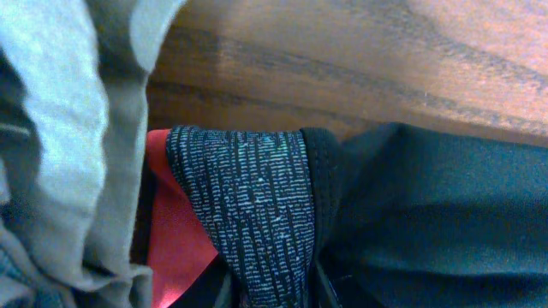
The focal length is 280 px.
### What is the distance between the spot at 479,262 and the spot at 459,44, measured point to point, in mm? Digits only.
76

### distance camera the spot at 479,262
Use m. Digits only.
0.096

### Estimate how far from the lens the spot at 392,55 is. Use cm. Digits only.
9.4

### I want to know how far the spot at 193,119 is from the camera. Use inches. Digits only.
3.8

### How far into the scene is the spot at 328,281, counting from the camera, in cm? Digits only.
6.7

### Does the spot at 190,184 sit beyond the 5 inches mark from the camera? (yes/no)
No.

